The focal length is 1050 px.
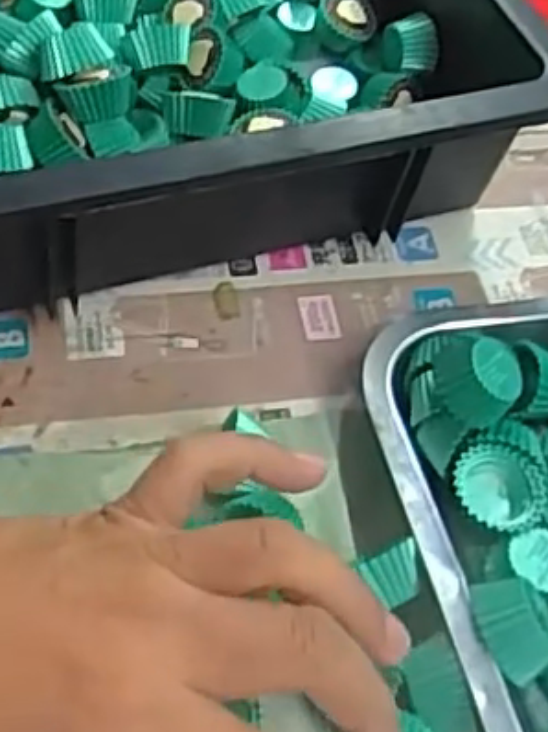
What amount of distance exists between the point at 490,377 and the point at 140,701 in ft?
0.571

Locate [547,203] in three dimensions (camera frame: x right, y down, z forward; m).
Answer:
(0.137, -0.082, 0.522)

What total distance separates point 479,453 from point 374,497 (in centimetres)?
4.3

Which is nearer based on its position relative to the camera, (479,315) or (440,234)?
(479,315)

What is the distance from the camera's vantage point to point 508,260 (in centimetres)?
50.0

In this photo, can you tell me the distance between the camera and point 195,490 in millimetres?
327

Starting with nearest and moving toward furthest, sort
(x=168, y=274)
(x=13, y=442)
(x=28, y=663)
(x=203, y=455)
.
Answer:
(x=28, y=663) → (x=203, y=455) → (x=13, y=442) → (x=168, y=274)

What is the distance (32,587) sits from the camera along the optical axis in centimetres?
29.7

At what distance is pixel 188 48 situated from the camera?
46.5 centimetres

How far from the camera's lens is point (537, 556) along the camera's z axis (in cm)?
38.3

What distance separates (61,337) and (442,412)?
0.520 ft

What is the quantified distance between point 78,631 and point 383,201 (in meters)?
0.233

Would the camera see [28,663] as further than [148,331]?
No

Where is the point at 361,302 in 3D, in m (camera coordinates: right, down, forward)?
(0.039, -0.029, 0.472)

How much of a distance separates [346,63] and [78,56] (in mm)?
153

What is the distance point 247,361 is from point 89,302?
7.3 centimetres

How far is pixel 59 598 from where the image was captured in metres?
0.296

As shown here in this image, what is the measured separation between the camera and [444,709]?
1.166ft

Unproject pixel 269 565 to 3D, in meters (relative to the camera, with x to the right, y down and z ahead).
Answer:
(-0.001, 0.054, 0.301)

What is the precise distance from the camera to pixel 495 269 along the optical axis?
1.624 feet

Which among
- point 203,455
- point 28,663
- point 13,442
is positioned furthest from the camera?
point 13,442

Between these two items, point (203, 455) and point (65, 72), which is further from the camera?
point (65, 72)

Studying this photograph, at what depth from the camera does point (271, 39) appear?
20.58 inches
